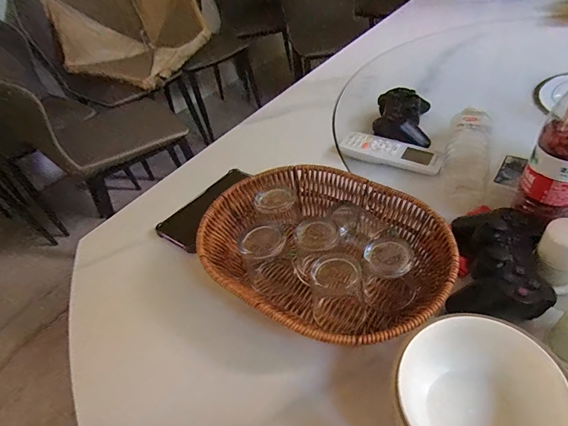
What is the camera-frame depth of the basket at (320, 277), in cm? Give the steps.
Edge pixels: (207, 209), (447, 299)
Actual span across the line of sight ≈ 28.1 cm
Span in the image = √((447 − 207)² + (299 − 209)²) = 256 px
Focal length ≈ 350 px
Distance from the camera = focal length × actual span / span in the image = 350 × 28.1 / 256 = 38.4 cm
